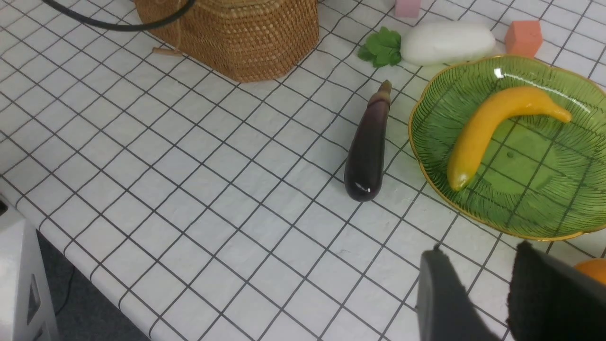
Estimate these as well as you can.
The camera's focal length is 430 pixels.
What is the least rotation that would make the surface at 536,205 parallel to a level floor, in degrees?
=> 1
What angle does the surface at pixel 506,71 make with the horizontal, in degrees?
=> 39
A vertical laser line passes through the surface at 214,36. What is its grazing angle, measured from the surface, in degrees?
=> 2
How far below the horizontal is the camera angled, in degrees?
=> 58
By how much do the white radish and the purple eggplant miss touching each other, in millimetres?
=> 63
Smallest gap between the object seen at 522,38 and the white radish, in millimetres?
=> 27
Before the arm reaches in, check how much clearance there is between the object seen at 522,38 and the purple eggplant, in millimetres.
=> 182
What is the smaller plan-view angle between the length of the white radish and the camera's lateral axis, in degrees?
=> 3
